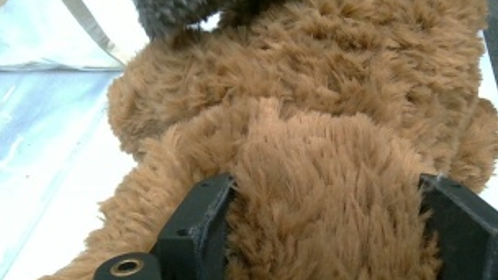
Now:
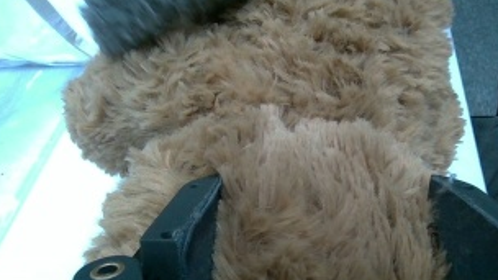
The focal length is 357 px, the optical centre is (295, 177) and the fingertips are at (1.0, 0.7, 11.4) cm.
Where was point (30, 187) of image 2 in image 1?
[56, 189]
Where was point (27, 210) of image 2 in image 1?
[52, 212]
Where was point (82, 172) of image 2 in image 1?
[109, 176]
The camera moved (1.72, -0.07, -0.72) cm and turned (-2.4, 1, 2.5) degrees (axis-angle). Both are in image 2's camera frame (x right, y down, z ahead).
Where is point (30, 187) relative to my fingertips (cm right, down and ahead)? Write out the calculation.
Same point in image 1: (56, 189)
Lens distortion: small
Corrected for the turn = (56, 189) rotated by (2.4, -1, -2.5) degrees = (48, 185)
Disparity in x = 48 - 30 = 18 px
Pixels from centre = 48 - 295 = -247 px
Depth = (focal length * move right - pixels from centre * move ahead) / disparity = (357 * 1.72 - (-247) * (-0.72)) / 18 = (614.04 - 177.84) / 18 = 436.2 / 18 = 24.2 cm
Right of the camera ≈ -18.2 cm
Down from the camera ≈ 0.7 cm
Offset = (right, down, depth) - fingertips = (-18.2, 0.7, 24.2) - (1.0, 0.7, 11.4) = (-19.2, 0.0, 12.8) cm
If I closed now, would that point be between the fingertips? no
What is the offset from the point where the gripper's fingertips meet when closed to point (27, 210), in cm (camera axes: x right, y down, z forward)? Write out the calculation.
Same point in image 1: (52, 212)
Lens distortion: small
Corrected for the turn = (52, 212) rotated by (2.4, -1, -2.5) degrees = (45, 208)
Disparity in x = 45 - 27 = 18 px
Pixels from centre = 45 - 295 = -250 px
Depth = (focal length * move right - pixels from centre * move ahead) / disparity = (357 * 1.72 - (-250) * (-0.72)) / 18 = (614.04 - 180) / 18 = 434.04 / 18 = 24.1 cm
Right of the camera ≈ -18.3 cm
Down from the camera ≈ 2.3 cm
Offset = (right, down, depth) - fingertips = (-18.3, 2.3, 24.1) - (1.0, 0.7, 11.4) = (-19.3, 1.6, 12.7) cm
If I closed now, would that point be between the fingertips? no
